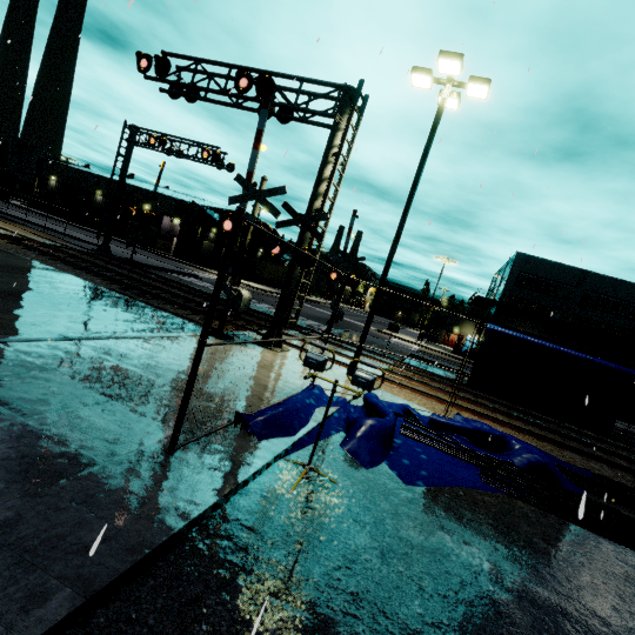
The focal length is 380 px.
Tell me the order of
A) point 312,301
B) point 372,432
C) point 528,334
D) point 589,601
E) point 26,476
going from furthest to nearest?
point 312,301 → point 528,334 → point 372,432 → point 589,601 → point 26,476

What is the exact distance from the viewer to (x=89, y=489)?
145 inches

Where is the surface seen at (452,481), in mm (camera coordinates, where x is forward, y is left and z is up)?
(6582, -2483, -3019)

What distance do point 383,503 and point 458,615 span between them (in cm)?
181

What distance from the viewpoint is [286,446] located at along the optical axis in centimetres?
587

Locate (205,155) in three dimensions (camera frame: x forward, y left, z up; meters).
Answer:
(24.45, 6.84, 9.91)

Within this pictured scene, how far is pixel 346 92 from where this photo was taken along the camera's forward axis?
1237cm

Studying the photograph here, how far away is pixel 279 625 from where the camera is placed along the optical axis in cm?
293

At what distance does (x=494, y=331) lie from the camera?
10.6m

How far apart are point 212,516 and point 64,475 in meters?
1.49

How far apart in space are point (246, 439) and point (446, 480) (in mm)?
3706

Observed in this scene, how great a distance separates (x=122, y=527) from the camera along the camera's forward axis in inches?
131

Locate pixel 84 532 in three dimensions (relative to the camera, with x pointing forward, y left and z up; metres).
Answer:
(3.16, 1.93, -1.80)

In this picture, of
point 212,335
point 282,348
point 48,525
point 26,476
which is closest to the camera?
point 48,525

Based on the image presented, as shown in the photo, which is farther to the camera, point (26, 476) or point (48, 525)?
point (26, 476)

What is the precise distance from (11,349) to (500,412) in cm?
1455

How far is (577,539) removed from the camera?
592cm

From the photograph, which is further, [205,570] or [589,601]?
[589,601]

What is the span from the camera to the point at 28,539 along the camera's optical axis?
2.96 meters

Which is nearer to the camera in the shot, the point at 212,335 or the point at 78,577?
the point at 78,577

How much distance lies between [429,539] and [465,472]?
9.87 ft

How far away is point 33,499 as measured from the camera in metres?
3.38

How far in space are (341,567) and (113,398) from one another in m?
4.10
